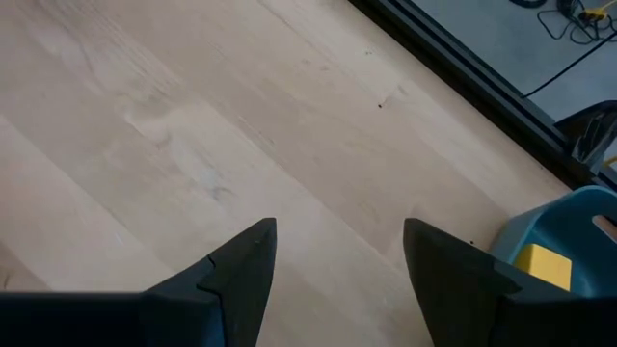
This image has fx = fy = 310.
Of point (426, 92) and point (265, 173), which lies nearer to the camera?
point (265, 173)

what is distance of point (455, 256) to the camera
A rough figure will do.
0.07 m

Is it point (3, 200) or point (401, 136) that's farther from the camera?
point (401, 136)

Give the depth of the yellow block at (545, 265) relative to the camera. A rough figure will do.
0.20 m

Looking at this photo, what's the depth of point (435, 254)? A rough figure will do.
0.08 m

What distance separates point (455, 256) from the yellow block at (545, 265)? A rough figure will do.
0.18 m

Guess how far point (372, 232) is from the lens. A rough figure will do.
0.22 m

